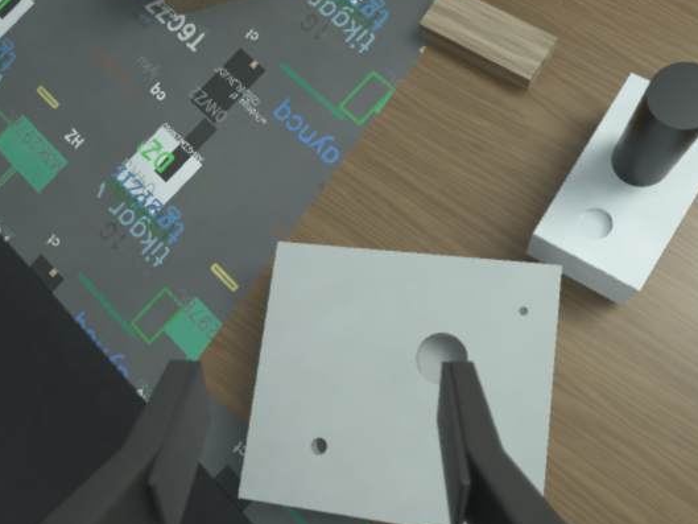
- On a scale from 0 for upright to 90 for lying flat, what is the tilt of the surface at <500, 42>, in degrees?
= 90
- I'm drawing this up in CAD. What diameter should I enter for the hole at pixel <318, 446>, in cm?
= 0.9
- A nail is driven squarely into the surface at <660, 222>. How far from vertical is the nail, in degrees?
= 0
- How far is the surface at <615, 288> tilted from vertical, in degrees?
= 0
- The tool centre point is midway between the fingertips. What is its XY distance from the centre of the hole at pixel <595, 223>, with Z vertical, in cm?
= 13.5
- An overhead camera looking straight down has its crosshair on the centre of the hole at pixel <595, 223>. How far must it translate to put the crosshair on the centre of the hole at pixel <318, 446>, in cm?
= 18.4
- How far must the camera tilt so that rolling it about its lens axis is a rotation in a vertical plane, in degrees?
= 72
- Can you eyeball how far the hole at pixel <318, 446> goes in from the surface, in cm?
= 1.2
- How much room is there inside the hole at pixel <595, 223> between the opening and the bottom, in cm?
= 0.5
